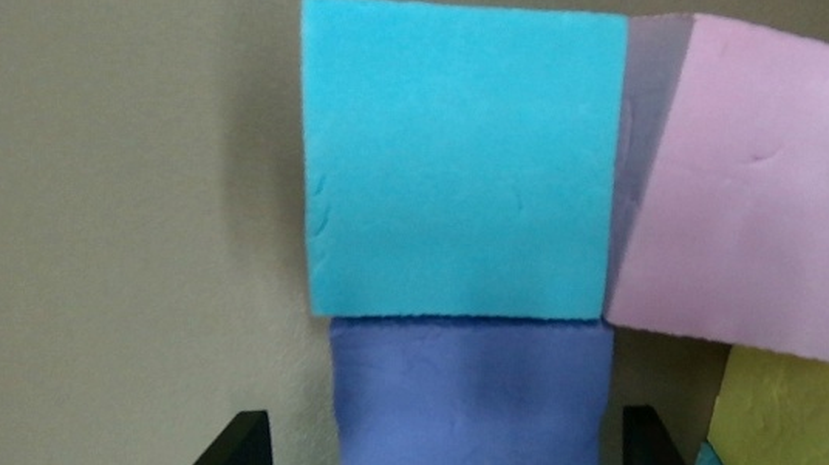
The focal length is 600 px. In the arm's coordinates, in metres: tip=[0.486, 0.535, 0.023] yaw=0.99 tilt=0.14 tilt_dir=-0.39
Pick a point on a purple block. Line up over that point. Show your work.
Purple block: at (472, 444)
Going straight down, the gripper lands at: (448, 414)
Error right in the image ≈ 0.007 m
Error up in the image ≈ 0.021 m (as if seen from straight overhead; perspective puts the point's pixel below the landing spot)
Image right, in the arm's axes = (cos(yaw), sin(yaw)) = (cos(0.99), sin(0.99)) = (0.549, 0.836)
Image up, in the arm's axes = (-sin(yaw), cos(yaw)) = (-0.836, 0.549)
Move = error right × image right + error up × image up = 0.007 × (0.549, 0.836) + 0.021 × (-0.836, 0.549) = (-0.014, 0.017) m
Goal = tip + move = (0.486, 0.535) + (-0.014, 0.017) = (0.472, 0.552) m
Length of the move = √((-0.014)² + 0.017²) = 0.022 m
Lined up to begin with (within 0.02 m)? 0.022 ≥ 0.02, so no
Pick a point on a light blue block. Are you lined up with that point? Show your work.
Light blue block: at (461, 156)
Going straight down, the gripper lands at: (448, 414)
Error right in the image ≈ 0.006 m
Error up in the image ≈ 0.079 m
Image right, in the arm's axes = (cos(yaw), sin(yaw)) = (cos(0.99), sin(0.99)) = (0.549, 0.836)
Image up, in the arm's axes = (-sin(yaw), cos(yaw)) = (-0.836, 0.549)
Move = error right × image right + error up × image up = 0.006 × (0.549, 0.836) + 0.079 × (-0.836, 0.549) = (-0.063, 0.048) m
Goal = tip + move = (0.486, 0.535) + (-0.063, 0.048) = (0.423, 0.583) m
Length of the move = √((-0.063)² + 0.048²) = 0.079 m
Lined up (within 0.02 m)? 0.079 ≥ 0.02, so no
